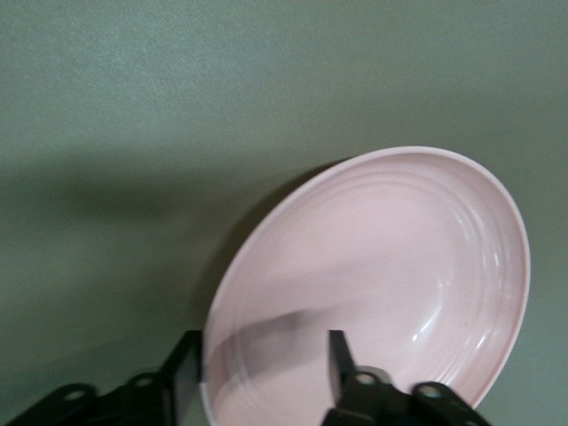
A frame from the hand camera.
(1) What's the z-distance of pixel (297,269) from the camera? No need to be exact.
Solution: 16 cm
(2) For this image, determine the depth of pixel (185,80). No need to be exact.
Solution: 14 cm
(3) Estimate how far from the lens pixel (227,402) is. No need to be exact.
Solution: 16 cm
